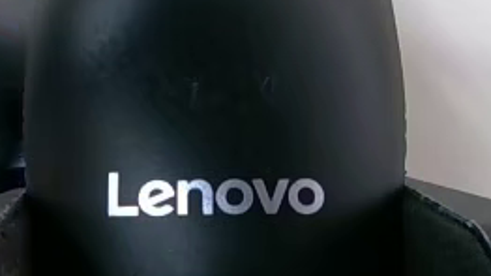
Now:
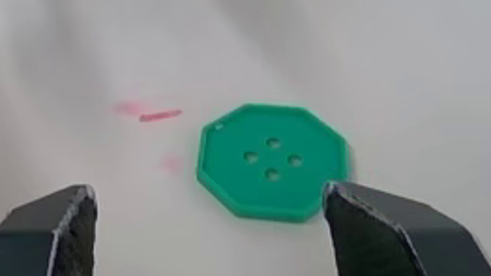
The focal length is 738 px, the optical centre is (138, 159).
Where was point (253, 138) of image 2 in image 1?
out of view
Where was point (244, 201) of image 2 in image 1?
out of view
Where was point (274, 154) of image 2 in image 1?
out of view
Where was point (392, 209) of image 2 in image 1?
on the gripper
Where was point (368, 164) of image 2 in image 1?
out of view
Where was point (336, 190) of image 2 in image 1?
on the gripper
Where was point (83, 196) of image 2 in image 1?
on the gripper
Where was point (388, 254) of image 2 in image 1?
on the gripper
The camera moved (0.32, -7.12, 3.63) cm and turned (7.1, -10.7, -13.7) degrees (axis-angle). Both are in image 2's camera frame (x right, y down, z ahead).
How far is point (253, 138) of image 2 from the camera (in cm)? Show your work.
Match in image 1: out of view, so can't triangulate
Estimated depth: about 23.5 cm
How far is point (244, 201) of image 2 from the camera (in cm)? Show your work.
Match in image 1: out of view, so can't triangulate
Estimated depth: about 21.8 cm
